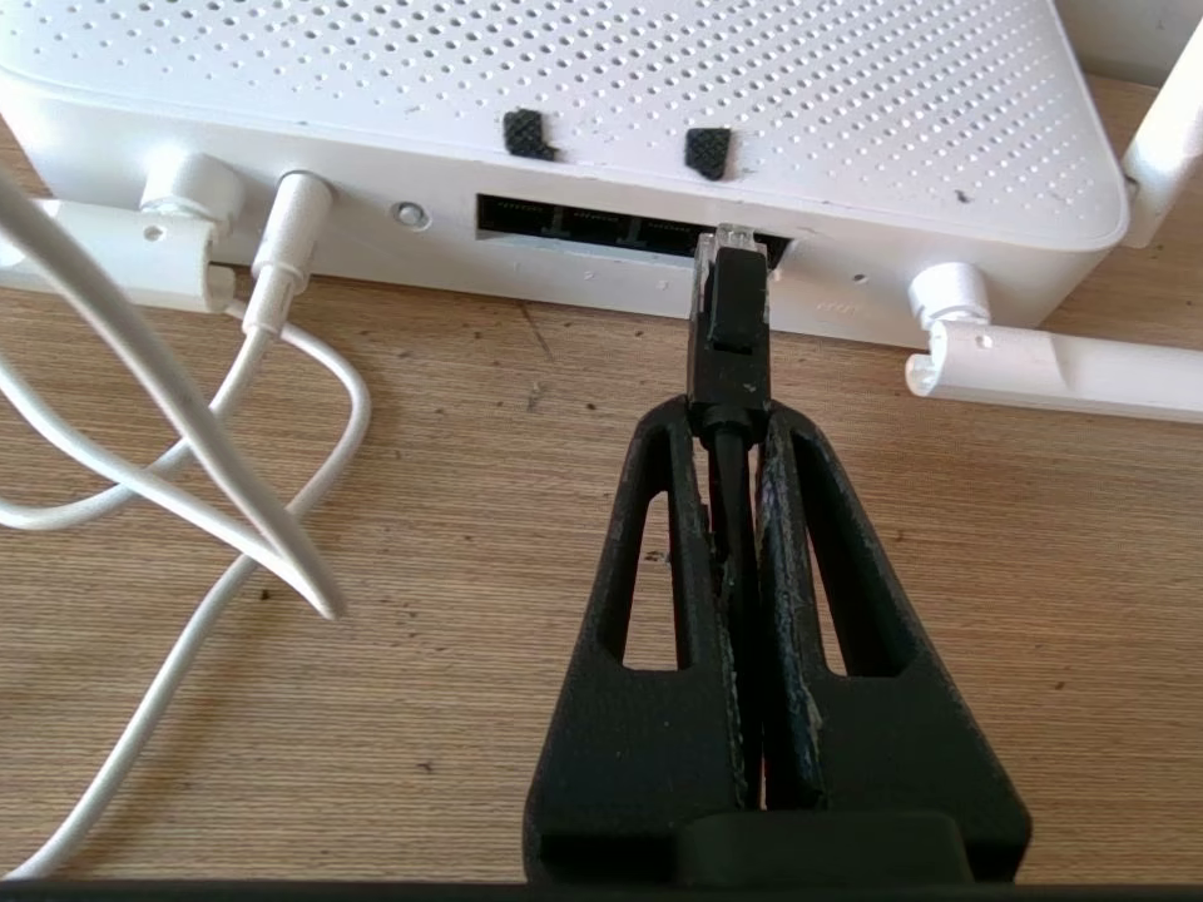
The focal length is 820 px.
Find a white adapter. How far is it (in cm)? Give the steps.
Pixel: (919, 158)
Edge pixels: (40, 173), (1119, 173)
Apparent span = 1119 - 40 = 1079 px
Actual span ≈ 19.1 cm
Depth = focal length · actual span / apparent span = 820 · 19.1 / 1079 = 14.5 cm
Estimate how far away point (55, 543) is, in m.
0.120
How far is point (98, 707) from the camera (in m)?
0.111
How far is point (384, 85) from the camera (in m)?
0.131
